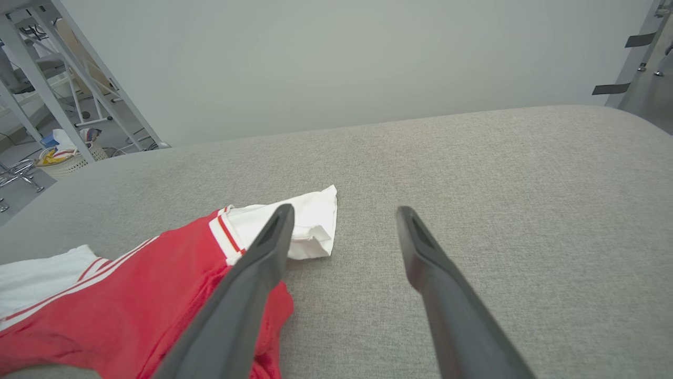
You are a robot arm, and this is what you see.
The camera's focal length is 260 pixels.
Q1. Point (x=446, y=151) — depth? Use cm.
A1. 32.0 centimeters

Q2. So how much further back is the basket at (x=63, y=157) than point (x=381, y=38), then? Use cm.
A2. 66.8 centimeters

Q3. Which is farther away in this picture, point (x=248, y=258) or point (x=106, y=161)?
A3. point (x=106, y=161)

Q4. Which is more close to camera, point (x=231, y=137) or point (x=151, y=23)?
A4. point (x=151, y=23)

